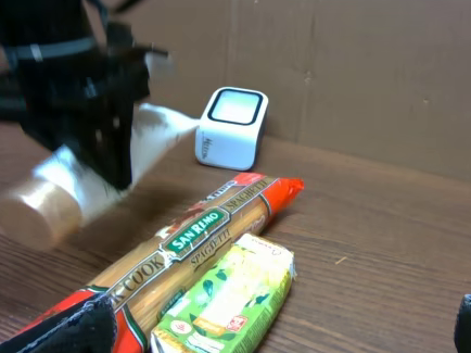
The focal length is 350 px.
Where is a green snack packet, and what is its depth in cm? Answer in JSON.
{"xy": [211, 330], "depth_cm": 24.7}
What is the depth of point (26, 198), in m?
0.227
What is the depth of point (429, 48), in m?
0.513
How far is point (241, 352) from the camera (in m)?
0.239
